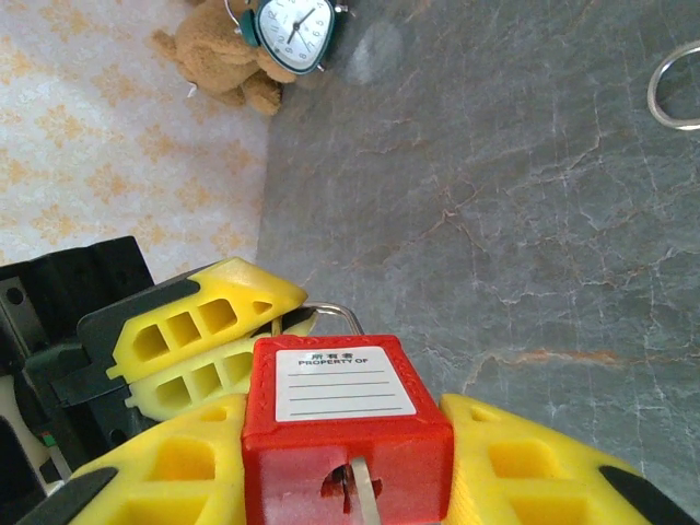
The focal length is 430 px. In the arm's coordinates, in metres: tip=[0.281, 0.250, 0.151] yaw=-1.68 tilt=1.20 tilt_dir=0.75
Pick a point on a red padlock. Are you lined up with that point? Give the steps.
Red padlock: at (345, 410)
Where the gripper would land if lowered vertically: (685, 389)
Error right in the picture ~ 0.014 m (measured parallel to the ground, though from here the point appears left of the landing spot)
Error up in the picture ~ 0.005 m (measured parallel to the ground, though from here the point appears below the landing spot)
Picture right, in the arm's axes = (cos(yaw), sin(yaw)) = (cos(-1.68), sin(-1.68)) = (-0.109, -0.994)
Picture up, in the arm's axes = (-sin(yaw), cos(yaw)) = (0.994, -0.109)
Move = error right * picture right + error up * picture up = 0.014 * (-0.109, -0.994) + 0.005 * (0.994, -0.109) = (0.003, -0.014) m
Target = tip + move = (0.281, 0.250) + (0.003, -0.014) = (0.284, 0.236) m
Distance to move = sqrt(0.003**2 + (-0.014)**2) = 0.014 m
Lined up (within 0.02 m)? 0.014 < 0.02, so yes
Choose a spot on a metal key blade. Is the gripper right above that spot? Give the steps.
Metal key blade: at (363, 498)
Where the gripper would land if lowered vertically: (685, 389)
Error right in the picture ~ 0.024 m (measured parallel to the ground, though from here the point appears left of the landing spot)
Error up in the picture ~ -0.007 m
Picture right, in the arm's axes = (cos(yaw), sin(yaw)) = (cos(-1.68), sin(-1.68)) = (-0.109, -0.994)
Picture up, in the arm's axes = (-sin(yaw), cos(yaw)) = (0.994, -0.109)
Move = error right * picture right + error up * picture up = 0.024 * (-0.109, -0.994) + (-0.007) * (0.994, -0.109) = (-0.010, -0.023) m
Target = tip + move = (0.281, 0.250) + (-0.010, -0.023) = (0.271, 0.227) m
Distance to move = sqrt((-0.010)**2 + (-0.023)**2) = 0.025 m
Lined up (within 0.02 m)? 0.025 >= 0.02, so no
